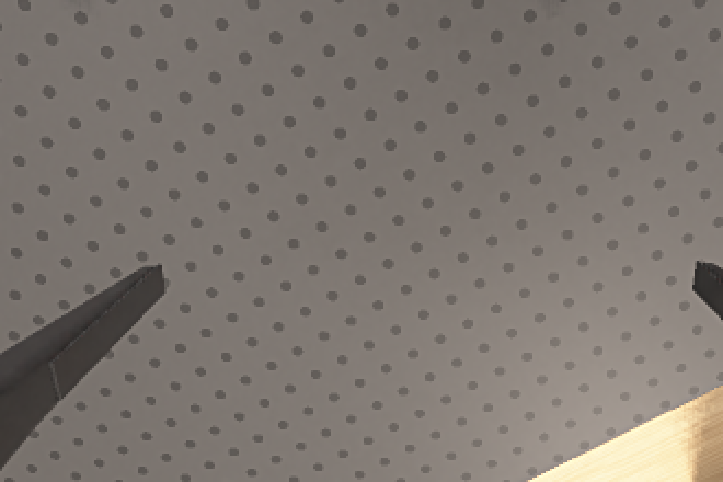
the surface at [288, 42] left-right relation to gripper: left
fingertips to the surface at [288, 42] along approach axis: 42 mm
